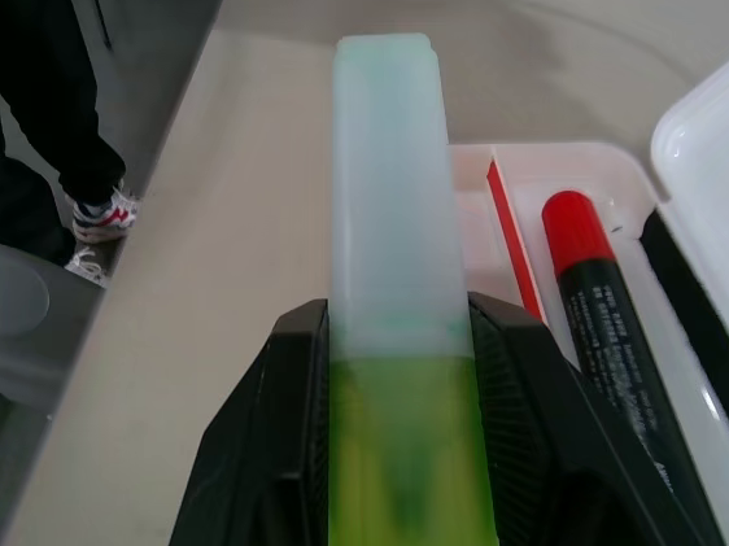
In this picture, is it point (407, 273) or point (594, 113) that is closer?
point (407, 273)

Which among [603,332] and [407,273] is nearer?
[407,273]

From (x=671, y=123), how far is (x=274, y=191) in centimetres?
14.1

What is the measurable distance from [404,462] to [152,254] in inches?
5.24

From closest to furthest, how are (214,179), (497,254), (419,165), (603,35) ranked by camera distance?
(419,165) → (497,254) → (214,179) → (603,35)

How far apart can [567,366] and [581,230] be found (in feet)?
0.330

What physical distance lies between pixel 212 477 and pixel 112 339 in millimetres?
118

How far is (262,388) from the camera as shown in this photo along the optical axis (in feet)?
0.223

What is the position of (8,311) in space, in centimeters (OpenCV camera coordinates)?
(-21.9, 2.4, 30.8)

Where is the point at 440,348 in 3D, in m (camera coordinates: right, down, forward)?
(0.013, 0.013, 0.086)

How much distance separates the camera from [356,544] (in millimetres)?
76

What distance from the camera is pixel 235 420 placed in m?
0.065

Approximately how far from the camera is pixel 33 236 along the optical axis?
33.57 inches

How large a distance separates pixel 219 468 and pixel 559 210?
13.9 centimetres

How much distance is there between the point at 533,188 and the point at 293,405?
0.144m

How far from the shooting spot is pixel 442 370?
0.277 feet

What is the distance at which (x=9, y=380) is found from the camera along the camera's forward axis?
0.310 meters

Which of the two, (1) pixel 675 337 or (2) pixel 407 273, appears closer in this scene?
(2) pixel 407 273

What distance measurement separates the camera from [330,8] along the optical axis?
0.905 feet

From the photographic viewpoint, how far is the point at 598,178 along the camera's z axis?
0.182m

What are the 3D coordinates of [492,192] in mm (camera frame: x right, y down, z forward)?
(45, -28, 179)

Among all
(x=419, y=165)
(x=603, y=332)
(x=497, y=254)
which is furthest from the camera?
(x=497, y=254)

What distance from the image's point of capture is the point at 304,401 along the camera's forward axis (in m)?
0.066
